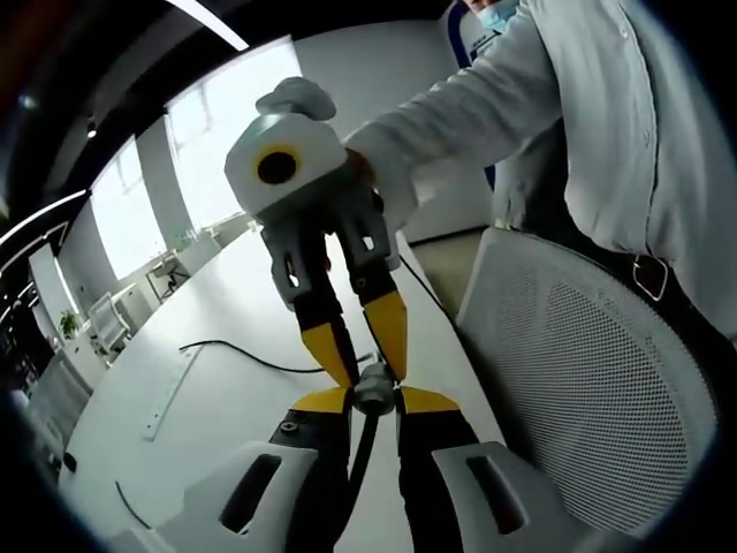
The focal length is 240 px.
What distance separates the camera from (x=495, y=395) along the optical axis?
0.255 metres

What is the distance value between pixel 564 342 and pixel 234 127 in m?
2.886

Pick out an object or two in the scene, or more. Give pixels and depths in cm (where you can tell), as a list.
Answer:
- gland (373, 387): 10.8 cm
- dark cable (361, 447)

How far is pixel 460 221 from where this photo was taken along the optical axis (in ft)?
7.639

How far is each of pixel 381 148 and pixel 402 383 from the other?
278 millimetres

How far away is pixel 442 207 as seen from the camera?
7.436 ft

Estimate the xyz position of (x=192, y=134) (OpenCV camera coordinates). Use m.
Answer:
(-2.057, -1.651, 1.840)

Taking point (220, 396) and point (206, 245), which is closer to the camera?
point (220, 396)

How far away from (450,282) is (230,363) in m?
1.508

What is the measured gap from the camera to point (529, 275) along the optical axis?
234 mm

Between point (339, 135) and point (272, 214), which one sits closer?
point (272, 214)

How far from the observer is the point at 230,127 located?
6.166ft

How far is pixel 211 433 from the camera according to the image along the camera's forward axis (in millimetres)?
261

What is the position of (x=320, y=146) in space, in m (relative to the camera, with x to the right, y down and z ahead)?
(-0.029, -0.074, 0.121)

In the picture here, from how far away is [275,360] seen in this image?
39.8 cm

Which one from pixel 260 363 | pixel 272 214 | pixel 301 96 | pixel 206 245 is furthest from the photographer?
pixel 206 245

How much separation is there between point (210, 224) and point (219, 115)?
126.4 centimetres

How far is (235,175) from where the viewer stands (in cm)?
11.1
